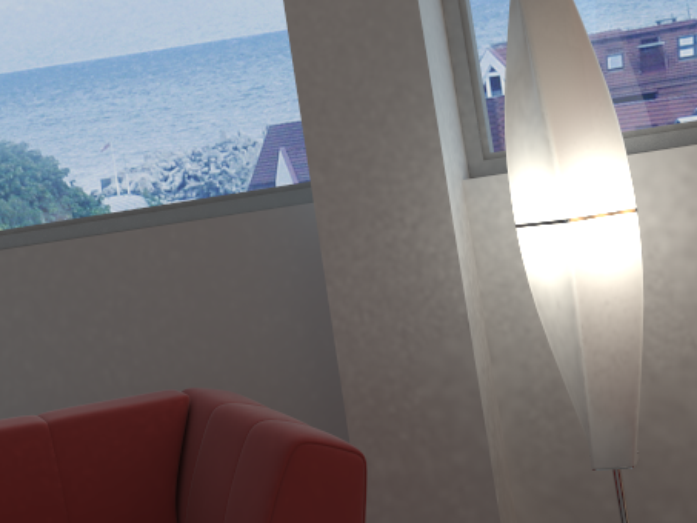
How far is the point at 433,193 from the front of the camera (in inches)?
154

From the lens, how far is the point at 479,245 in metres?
4.08

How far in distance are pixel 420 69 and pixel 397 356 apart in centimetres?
82

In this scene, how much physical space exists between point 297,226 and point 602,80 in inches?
43.5

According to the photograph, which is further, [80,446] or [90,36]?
[90,36]

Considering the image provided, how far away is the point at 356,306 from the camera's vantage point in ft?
13.1

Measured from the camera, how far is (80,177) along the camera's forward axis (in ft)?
15.1

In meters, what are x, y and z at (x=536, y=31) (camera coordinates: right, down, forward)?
(0.48, -0.59, 3.55)

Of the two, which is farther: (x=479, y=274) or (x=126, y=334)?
(x=126, y=334)

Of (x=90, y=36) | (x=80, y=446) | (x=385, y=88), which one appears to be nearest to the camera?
(x=80, y=446)

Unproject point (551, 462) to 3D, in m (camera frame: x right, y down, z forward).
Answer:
(0.58, 0.57, 4.07)

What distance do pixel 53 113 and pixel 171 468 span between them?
62.1 inches

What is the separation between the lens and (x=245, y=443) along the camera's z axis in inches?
128

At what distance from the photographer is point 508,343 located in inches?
160

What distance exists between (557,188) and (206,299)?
1.32m

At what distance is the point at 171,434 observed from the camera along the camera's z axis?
142 inches

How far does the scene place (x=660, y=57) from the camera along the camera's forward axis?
13.2 ft

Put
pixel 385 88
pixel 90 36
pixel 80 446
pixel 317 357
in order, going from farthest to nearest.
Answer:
pixel 90 36, pixel 317 357, pixel 385 88, pixel 80 446

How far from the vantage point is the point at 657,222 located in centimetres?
393

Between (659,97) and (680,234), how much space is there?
1.35ft

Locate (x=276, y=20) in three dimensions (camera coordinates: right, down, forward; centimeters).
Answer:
(-23, -77, 435)

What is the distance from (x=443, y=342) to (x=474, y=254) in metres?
0.31
